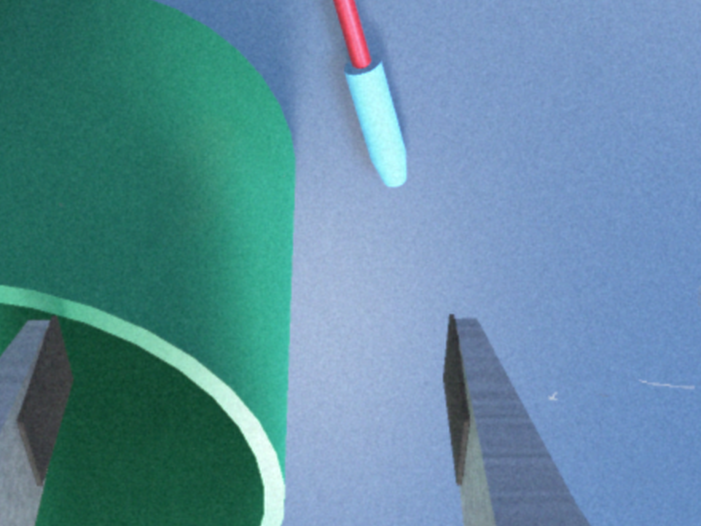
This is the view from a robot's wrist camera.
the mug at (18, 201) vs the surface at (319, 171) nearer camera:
mug at (18, 201)
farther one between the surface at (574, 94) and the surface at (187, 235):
surface at (574, 94)
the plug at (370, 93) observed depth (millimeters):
192
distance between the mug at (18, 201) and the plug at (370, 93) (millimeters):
84
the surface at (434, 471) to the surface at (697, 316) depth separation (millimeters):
38
